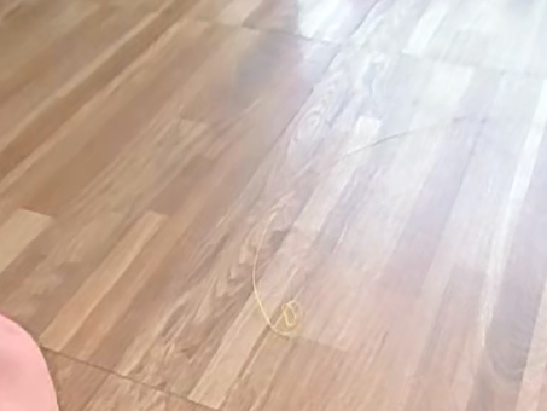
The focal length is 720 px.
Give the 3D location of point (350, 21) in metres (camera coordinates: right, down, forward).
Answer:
(0.118, -0.280, 1.095)

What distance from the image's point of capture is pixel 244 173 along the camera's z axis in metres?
0.833

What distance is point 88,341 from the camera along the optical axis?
653mm

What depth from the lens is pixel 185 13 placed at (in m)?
1.123

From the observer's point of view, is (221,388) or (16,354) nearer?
(16,354)

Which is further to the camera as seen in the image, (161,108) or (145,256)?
(161,108)

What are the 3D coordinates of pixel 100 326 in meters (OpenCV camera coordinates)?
(-0.159, 0.112, 0.669)

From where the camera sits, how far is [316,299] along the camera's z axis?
2.215 ft

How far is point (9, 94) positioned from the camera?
91.4 cm

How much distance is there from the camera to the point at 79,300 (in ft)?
2.294

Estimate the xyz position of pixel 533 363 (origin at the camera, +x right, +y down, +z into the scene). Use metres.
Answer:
(0.220, 0.134, 0.606)

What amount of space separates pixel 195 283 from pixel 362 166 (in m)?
0.249

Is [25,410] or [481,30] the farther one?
[481,30]

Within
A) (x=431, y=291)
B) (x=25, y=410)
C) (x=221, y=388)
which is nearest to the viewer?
(x=25, y=410)

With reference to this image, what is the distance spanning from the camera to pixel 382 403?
1.940 ft

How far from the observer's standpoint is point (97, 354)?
0.642 metres

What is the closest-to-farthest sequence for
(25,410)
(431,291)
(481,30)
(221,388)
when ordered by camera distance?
(25,410) → (221,388) → (431,291) → (481,30)

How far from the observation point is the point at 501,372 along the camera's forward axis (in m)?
0.599

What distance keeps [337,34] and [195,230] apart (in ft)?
1.461

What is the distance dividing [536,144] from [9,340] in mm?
637

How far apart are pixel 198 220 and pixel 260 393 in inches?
8.96

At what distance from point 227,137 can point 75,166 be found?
189mm

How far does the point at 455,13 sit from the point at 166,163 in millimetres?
523
